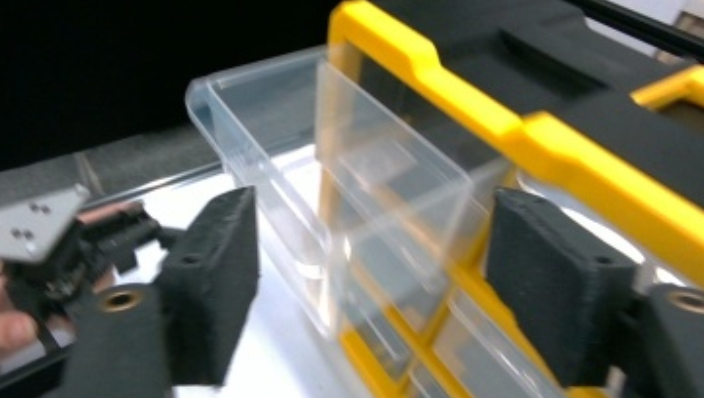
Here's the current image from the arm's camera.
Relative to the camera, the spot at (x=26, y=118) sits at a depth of 1177 millimetres.
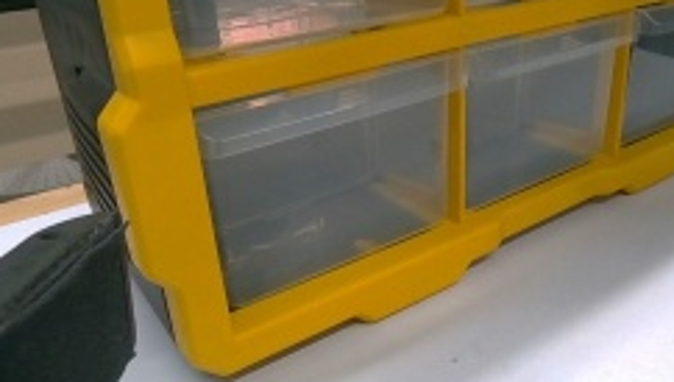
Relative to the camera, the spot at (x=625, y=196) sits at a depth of 348 millimetres.
